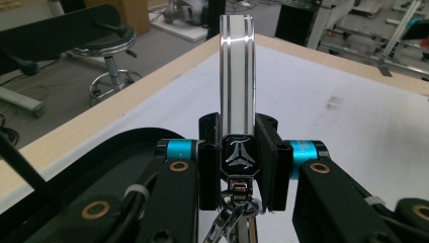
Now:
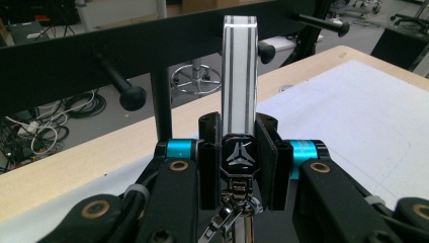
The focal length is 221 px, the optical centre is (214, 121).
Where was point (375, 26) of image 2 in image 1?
[278, 3]
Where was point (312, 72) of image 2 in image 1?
[202, 58]
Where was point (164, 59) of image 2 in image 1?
moved
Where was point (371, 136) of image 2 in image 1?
hidden
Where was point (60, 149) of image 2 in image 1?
out of view
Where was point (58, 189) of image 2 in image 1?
out of view
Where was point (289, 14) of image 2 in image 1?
[87, 25]
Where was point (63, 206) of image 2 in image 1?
out of view
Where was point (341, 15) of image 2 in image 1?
out of view
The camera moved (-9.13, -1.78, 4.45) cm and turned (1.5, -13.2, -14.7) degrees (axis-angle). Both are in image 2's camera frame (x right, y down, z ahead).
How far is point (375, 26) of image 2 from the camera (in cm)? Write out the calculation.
Match in image 1: (278, 3)
Lens distortion: small
Without the rotation = (278, 3) rotated by (-1.5, 13.2, 14.7) degrees = (368, 26)
Shift in x = 368 - 375 = -7 px, too small to triangulate
Depth by eye: about 288.4 cm
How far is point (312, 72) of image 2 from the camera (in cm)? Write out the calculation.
Match in image 1: (202, 58)
Lens distortion: small
Without the rotation = (202, 58) rotated by (-1.5, 13.2, 14.7) degrees = (269, 68)
Shift in x = 269 - 312 = -43 px
Pixels from centre = 269 - 214 = 55 px
Depth = (focal length * move right - pixels from centre * move ahead) / shift = (221 * (-9.13) - 55 * 4.45) / (-43) = (-2017.73 - 244.75) / (-43) = -2262.48 / (-43) = 52.6 cm
